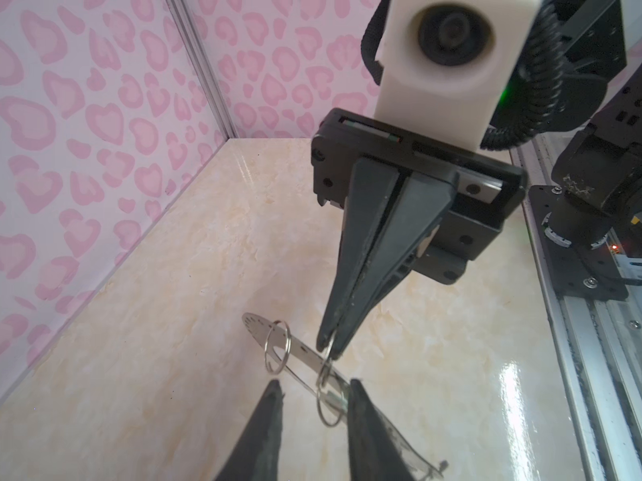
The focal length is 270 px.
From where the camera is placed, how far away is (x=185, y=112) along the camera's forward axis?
2.234 ft

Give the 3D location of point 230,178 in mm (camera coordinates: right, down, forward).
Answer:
(-224, -143, 659)

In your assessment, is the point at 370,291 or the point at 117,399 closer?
the point at 370,291

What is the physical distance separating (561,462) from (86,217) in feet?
2.448

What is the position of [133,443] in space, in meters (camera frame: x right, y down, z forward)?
(-0.230, 0.233, 0.325)

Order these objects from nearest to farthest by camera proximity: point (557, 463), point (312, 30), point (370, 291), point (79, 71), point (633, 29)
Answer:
1. point (370, 291)
2. point (633, 29)
3. point (557, 463)
4. point (79, 71)
5. point (312, 30)

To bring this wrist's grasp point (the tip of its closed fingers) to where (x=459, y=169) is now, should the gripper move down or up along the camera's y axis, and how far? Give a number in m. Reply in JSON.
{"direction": "up", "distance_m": 0.081}

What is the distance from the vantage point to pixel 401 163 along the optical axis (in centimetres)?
12.3

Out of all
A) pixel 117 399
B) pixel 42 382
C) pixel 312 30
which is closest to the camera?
pixel 117 399

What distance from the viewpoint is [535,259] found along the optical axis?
399 mm

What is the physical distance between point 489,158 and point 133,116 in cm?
67.6

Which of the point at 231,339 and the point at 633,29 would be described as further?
the point at 231,339

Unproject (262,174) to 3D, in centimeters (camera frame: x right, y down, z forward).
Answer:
(-14.4, -15.0, 65.0)

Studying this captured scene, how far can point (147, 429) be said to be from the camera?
1.088 ft

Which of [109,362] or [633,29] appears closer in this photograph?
[633,29]

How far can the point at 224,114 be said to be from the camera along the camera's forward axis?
0.788 m

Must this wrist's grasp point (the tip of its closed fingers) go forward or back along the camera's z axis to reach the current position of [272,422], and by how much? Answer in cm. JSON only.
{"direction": "back", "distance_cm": 2.2}

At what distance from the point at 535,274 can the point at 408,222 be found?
0.376m

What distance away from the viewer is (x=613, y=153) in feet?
0.968

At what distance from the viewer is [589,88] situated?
165 mm

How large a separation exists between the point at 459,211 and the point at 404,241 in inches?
1.66

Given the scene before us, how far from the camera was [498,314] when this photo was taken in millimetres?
355

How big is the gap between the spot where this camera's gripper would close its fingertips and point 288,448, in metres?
0.264

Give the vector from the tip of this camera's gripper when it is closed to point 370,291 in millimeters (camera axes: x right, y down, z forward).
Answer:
(23, -31, 15)

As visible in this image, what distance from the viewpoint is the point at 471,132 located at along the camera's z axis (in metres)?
0.118

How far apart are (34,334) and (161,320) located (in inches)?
8.76

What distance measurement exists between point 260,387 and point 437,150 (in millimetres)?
331
